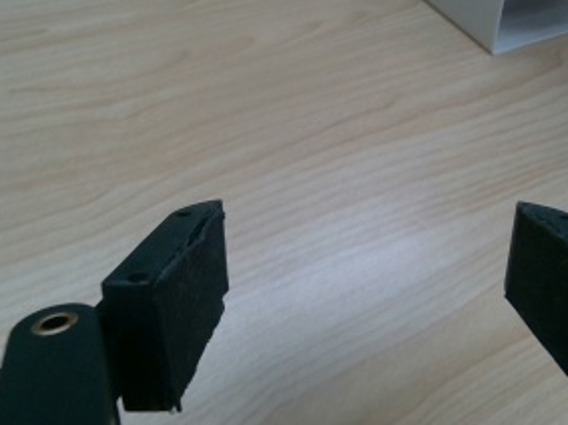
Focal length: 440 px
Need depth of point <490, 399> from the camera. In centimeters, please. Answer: Seen from the camera, point <490, 399> lies at a depth of 14.8 cm.
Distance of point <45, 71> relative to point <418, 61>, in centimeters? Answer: The segment joining point <418, 61> and point <45, 71> has a length of 22.4 cm.
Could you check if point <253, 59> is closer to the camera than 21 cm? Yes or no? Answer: No
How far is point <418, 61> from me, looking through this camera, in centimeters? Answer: The z-distance from the camera to point <418, 61> is 26.9 cm.
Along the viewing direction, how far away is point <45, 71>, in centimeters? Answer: The depth of point <45, 71> is 26.4 cm.
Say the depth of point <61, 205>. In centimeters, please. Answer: The camera is separated from point <61, 205> by 20.4 cm.
